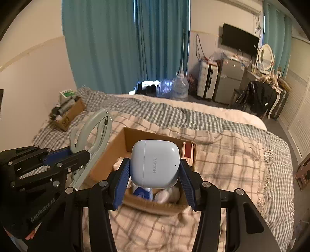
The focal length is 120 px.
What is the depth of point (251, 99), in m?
0.98
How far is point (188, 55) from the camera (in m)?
1.80
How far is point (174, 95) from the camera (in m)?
1.74
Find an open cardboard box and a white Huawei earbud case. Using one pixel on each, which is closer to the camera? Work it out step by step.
Open cardboard box: at (108, 155), depth ≈ 29.1 cm
White Huawei earbud case: at (155, 163), depth ≈ 10.7 cm
Compare the depths: 10.7 < 29.1
Closer: white Huawei earbud case
